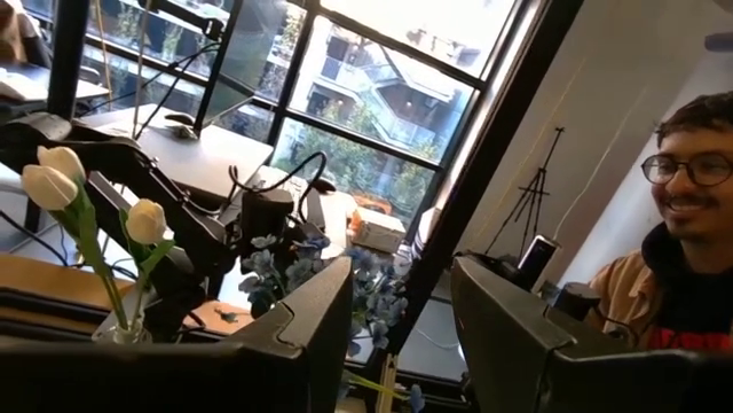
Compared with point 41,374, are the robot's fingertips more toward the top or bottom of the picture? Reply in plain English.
The robot's fingertips are nearer the top of the picture than point 41,374.
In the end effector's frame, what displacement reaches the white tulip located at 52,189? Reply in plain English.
The TCP reaches the white tulip located at 52,189 after a tool-frame translation of 0.312 meters to the left, 0.045 meters down and 0.235 meters forward.
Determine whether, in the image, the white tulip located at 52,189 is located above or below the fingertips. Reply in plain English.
In the image, the white tulip located at 52,189 is above the fingertips.
